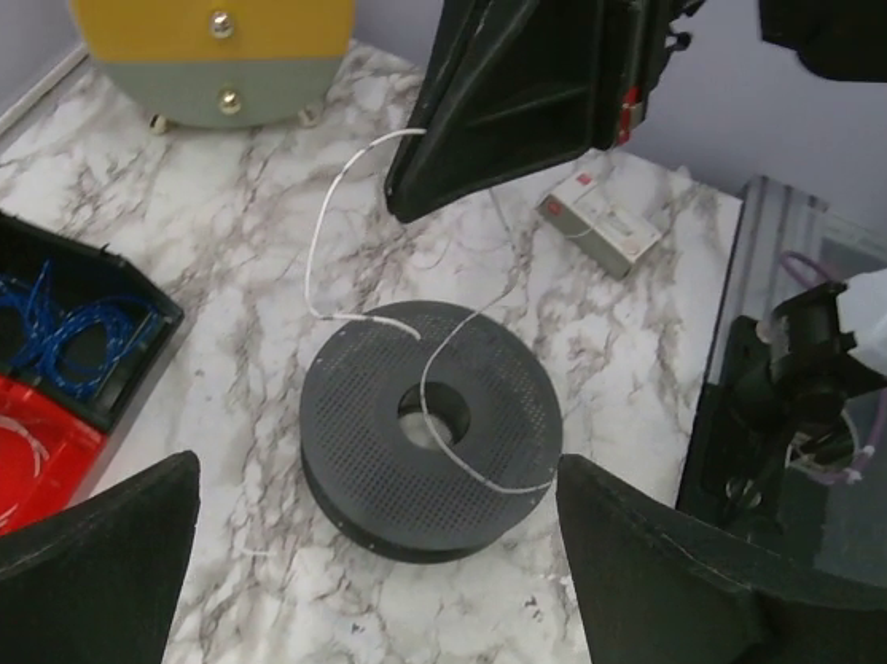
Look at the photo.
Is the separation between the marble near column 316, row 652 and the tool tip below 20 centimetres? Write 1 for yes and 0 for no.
0
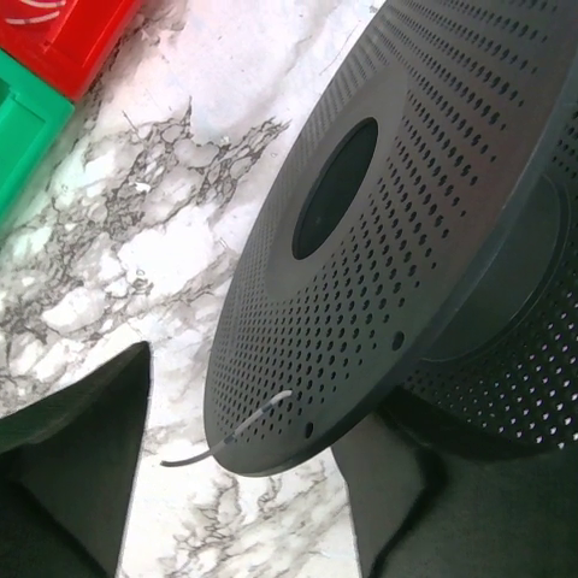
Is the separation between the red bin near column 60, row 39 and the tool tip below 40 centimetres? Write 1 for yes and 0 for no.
1
